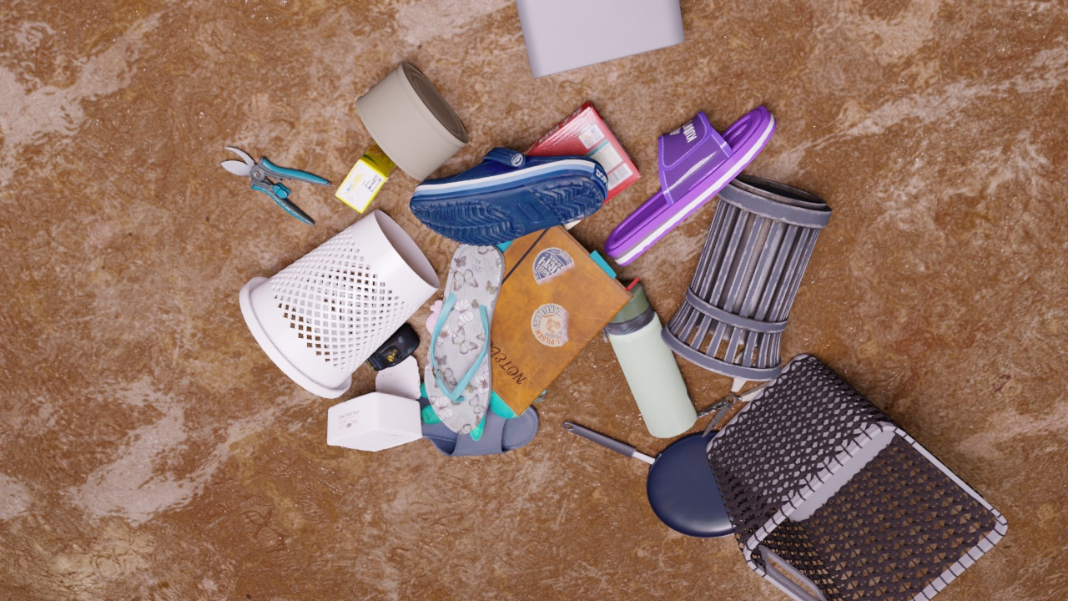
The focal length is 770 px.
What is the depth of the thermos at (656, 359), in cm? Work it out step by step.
Opposite edges: (628, 286), (690, 428)
Actual span parallel to the image plane ≈ 22.1 cm
Span in the image = √((690 - 628)² + (428 - 286)²) = 155 px
Depth = focal length × actual span / span in the image = 770 × 22.1 / 155 = 109.8 cm
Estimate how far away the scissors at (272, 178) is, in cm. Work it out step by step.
Opposite edges: (228, 146), (321, 185)
Actual span parallel to the image plane ≈ 13.7 cm
Span in the image = √((321 - 228)² + (185 - 146)²) = 101 px
Depth = focal length × actual span / span in the image = 770 × 13.7 / 101 = 104.4 cm
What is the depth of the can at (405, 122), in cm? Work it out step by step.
Opposite edges: (378, 82), (445, 162)
Actual span parallel to the image plane ≈ 12.9 cm
Span in the image = √((445 - 378)² + (162 - 82)²) = 104 px
Depth = focal length × actual span / span in the image = 770 × 12.9 / 104 = 95.5 cm
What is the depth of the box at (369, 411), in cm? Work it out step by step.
Opposite edges: (328, 409), (420, 409)
Actual span parallel to the image plane ≈ 13.2 cm
Span in the image = 420 - 328 = 92 px
Depth = focal length × actual span / span in the image = 770 × 13.2 / 92 = 110.5 cm
